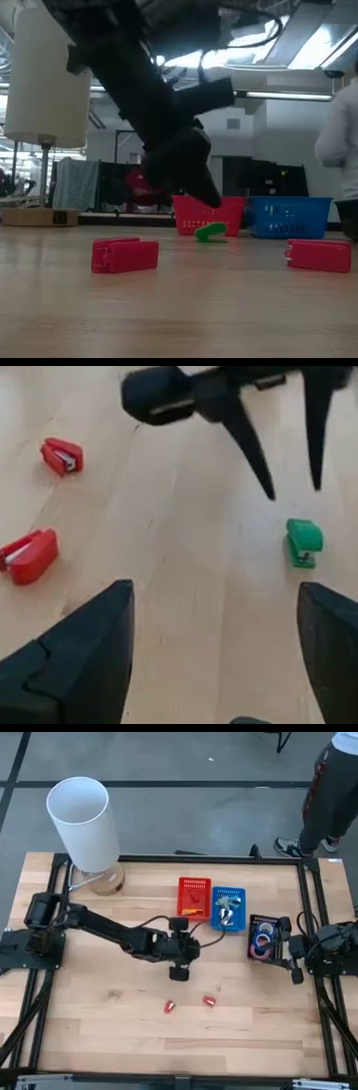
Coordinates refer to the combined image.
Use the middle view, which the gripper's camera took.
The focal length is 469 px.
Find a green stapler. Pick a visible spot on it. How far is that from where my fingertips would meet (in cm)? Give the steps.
Where the fingertips would meet: pixel (220, 602), depth ≈ 10.9 cm
Green stapler: pixel (302, 540), depth ≈ 32.5 cm
Forward = object depth - fingertip depth = 32.5 - 10.9 = 21.6 cm
Right of the fingertips ≈ 7.8 cm
Down from the fingertips ≈ -0.6 cm
Distance = √(forward² + right² + down²) = √(21.6² + 7.8² + (-0.6)²) = 23.0 cm
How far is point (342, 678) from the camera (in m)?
0.083
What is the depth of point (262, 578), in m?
0.310
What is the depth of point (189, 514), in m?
0.360
